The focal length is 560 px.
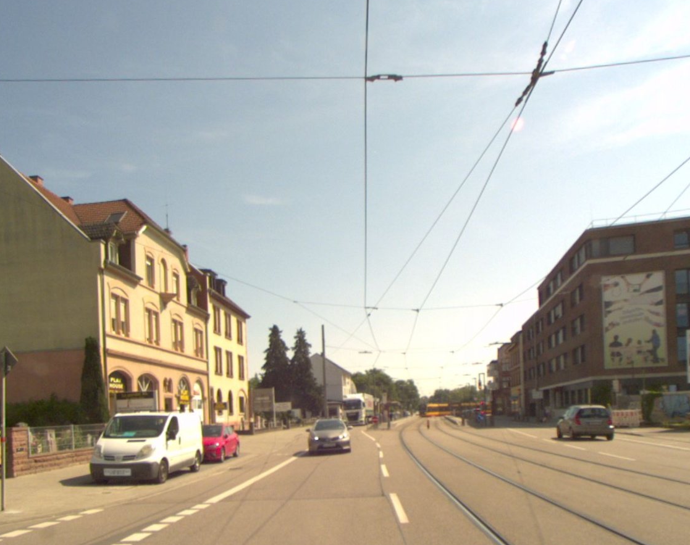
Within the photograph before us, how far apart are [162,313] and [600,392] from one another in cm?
3773

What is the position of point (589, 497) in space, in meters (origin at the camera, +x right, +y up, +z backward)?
(4.32, -3.94, -9.53)

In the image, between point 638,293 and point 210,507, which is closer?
point 210,507

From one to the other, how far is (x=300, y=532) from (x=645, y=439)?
870 inches

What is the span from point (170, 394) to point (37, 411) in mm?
9776

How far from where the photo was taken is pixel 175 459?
48.5ft

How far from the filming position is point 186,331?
126 ft

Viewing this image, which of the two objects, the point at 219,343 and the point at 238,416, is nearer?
the point at 219,343

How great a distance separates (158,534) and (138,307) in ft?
83.3

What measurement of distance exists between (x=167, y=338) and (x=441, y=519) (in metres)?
29.7

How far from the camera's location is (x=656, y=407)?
1375 inches

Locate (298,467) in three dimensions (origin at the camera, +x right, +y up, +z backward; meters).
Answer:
(-1.59, -6.33, -17.54)

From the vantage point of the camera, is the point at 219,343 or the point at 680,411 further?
the point at 219,343

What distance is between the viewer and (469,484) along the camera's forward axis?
38.2 ft

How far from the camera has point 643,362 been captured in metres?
50.7

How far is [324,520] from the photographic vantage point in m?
8.19

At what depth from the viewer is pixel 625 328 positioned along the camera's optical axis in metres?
51.8

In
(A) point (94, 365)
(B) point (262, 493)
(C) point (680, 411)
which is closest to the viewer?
(B) point (262, 493)

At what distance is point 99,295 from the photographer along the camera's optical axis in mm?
27361

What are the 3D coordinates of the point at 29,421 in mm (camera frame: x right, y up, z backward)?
(-14655, -6697, -24403)

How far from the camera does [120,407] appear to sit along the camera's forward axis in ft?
86.7

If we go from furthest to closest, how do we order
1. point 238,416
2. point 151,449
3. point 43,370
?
point 238,416 > point 43,370 > point 151,449

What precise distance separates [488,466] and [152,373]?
2272cm
